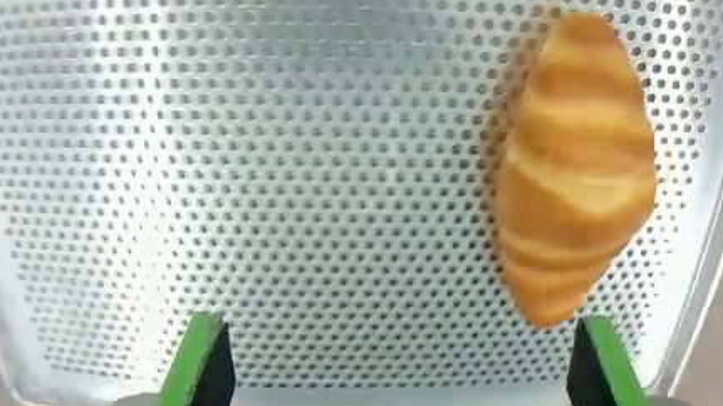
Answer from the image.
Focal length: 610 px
Measure the width of the bread at [576, 180] from the image. -> 2.5 in
